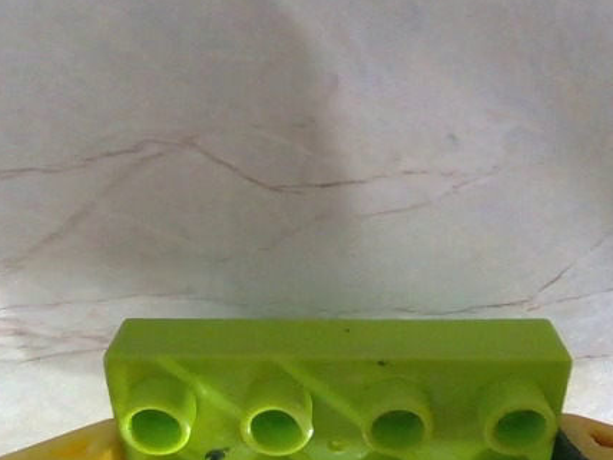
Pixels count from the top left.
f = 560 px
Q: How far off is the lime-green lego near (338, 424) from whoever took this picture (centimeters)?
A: Looks like 7.7 centimeters.
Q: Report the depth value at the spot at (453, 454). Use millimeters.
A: Roughly 79 millimeters from the viewpoint.
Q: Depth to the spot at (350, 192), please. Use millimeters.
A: About 88 millimeters.
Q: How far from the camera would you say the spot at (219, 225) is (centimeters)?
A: I'd estimate 9.1 centimeters.
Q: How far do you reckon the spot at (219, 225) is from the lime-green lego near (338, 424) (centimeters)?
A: It's about 3.6 centimeters.
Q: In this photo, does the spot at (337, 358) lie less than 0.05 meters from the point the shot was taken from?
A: No
